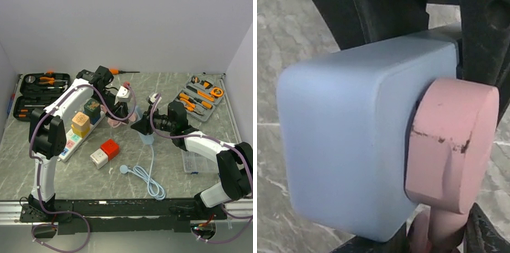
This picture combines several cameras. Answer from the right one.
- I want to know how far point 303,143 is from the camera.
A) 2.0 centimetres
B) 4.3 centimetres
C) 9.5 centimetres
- C) 9.5 centimetres
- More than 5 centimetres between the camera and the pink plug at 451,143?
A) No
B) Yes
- B) Yes
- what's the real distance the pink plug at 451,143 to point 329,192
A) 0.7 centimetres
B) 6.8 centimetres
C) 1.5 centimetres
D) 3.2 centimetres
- D) 3.2 centimetres
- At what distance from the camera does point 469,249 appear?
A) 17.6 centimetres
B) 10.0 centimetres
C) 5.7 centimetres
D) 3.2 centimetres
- B) 10.0 centimetres
